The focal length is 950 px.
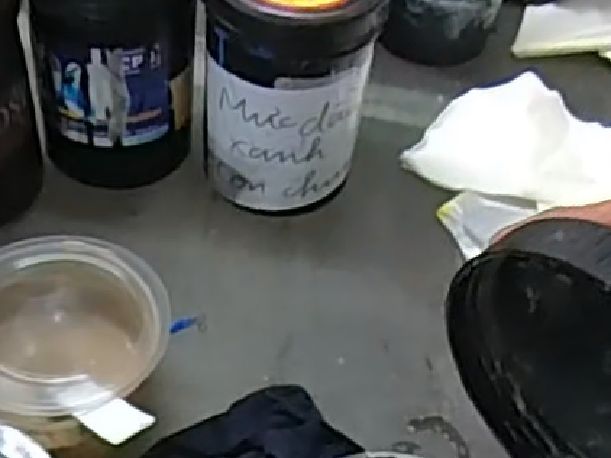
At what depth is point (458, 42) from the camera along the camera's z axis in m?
0.73

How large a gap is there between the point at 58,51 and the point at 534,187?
1.058 feet

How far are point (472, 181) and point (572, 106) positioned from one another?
0.388 ft

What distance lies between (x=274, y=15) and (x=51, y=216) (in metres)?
0.20

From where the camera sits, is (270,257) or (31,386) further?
(270,257)

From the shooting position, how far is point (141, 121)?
23.06 inches

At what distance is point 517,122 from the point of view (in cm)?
69.3

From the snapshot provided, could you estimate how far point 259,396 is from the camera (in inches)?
20.12

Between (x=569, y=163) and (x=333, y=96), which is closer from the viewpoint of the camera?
(x=333, y=96)

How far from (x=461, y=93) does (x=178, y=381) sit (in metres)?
0.32

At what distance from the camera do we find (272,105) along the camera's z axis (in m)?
0.55

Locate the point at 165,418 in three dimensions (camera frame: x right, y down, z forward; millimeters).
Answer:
(-77, 104, 516)

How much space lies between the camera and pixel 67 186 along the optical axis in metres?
0.63

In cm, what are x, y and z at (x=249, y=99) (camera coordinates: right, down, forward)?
(-3.3, -7.5, 55.4)

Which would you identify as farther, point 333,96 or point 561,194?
point 561,194

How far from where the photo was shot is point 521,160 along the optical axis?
669mm

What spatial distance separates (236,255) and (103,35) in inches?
6.25

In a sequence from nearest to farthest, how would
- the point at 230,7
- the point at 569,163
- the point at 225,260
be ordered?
the point at 230,7 < the point at 225,260 < the point at 569,163

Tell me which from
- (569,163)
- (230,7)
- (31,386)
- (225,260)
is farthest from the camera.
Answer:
(569,163)

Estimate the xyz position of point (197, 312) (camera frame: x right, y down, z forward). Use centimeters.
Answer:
(-6.5, 5.1, 57.1)

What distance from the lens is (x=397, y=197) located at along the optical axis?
64.8cm

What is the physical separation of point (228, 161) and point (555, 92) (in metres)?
0.27

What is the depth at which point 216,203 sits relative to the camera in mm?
630
